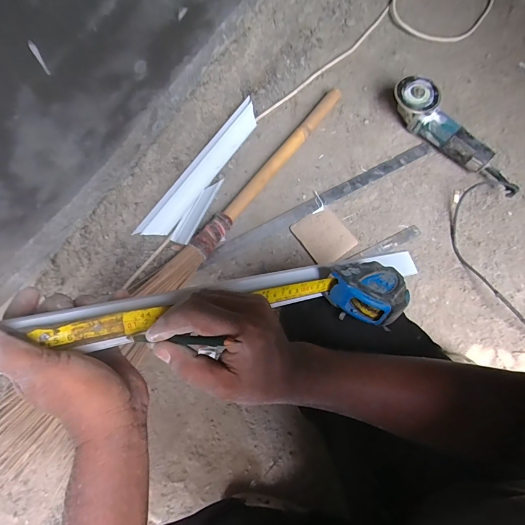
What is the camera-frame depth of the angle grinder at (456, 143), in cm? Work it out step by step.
Opposite edges: (405, 77), (507, 196)
Real size parallel to the image plane ~ 36.2 cm
Size in pixels = sqrt((507 - 405)**2 + (196 - 77)**2) = 157 px
Focal length ~ 350 px
Depth = focal length * real size / size in pixels = 350 * 36.2 / 157 = 80.7 cm
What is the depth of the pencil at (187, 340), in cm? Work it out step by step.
Opposite edges: (132, 337), (232, 339)
Real size parallel to the image plane ~ 8.2 cm
Size in pixels = sqrt((232 - 132)**2 + (339 - 337)**2) = 100 px
Depth = focal length * real size / size in pixels = 350 * 8.2 / 100 = 28.7 cm
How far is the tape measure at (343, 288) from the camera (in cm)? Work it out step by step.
Opposite edges: (27, 334), (406, 290)
Real size parallel to the image plane ~ 40.0 cm
Size in pixels = sqrt((406 - 27)**2 + (334 - 290)**2) = 382 px
Depth = focal length * real size / size in pixels = 350 * 40.0 / 382 = 36.6 cm
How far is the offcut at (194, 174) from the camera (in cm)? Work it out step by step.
Opposite edges: (253, 105), (143, 235)
Real size parallel to the image plane ~ 39.3 cm
Size in pixels = sqrt((253 - 143)**2 + (235 - 105)**2) = 170 px
Depth = focal length * real size / size in pixels = 350 * 39.3 / 170 = 80.9 cm
